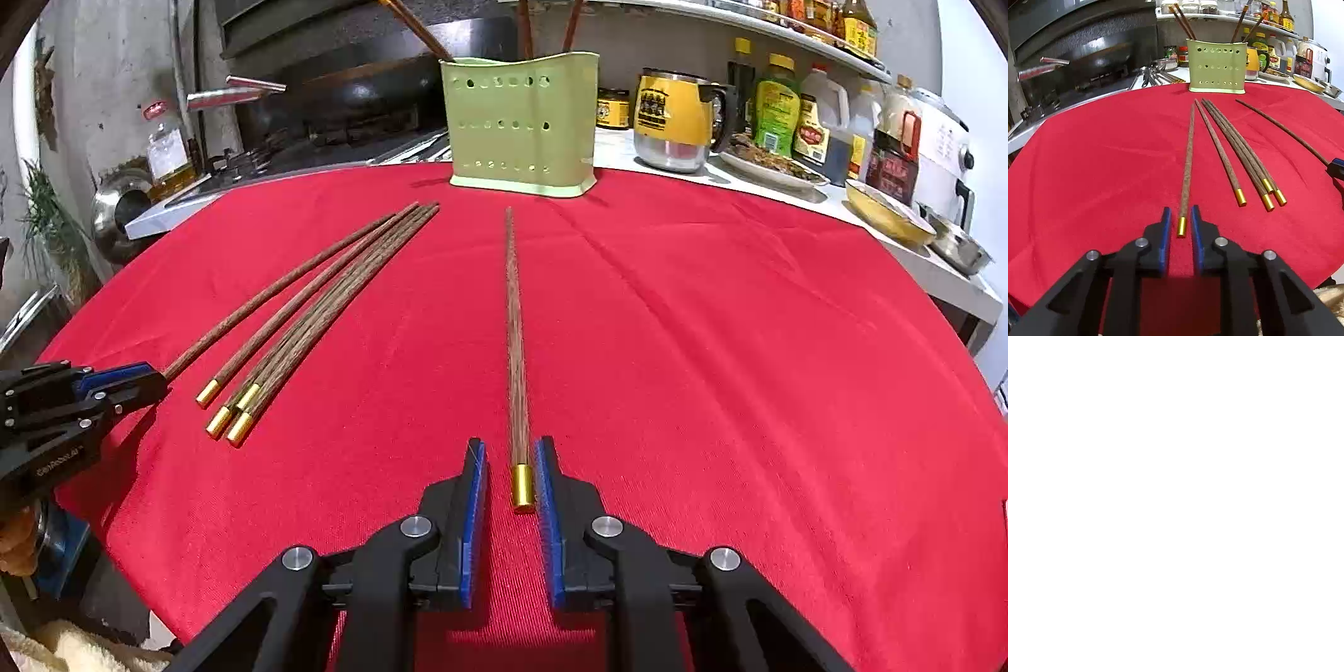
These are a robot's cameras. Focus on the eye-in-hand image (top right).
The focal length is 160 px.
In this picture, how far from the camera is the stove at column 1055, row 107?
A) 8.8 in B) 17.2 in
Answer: B) 17.2 in
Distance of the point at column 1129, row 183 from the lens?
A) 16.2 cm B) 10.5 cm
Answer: A) 16.2 cm
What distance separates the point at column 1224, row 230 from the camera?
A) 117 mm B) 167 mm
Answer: A) 117 mm
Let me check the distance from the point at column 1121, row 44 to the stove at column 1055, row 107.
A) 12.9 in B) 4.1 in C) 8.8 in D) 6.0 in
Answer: A) 12.9 in
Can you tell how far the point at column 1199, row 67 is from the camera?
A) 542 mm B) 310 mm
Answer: B) 310 mm
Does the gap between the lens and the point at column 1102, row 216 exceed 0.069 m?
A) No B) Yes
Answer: B) Yes
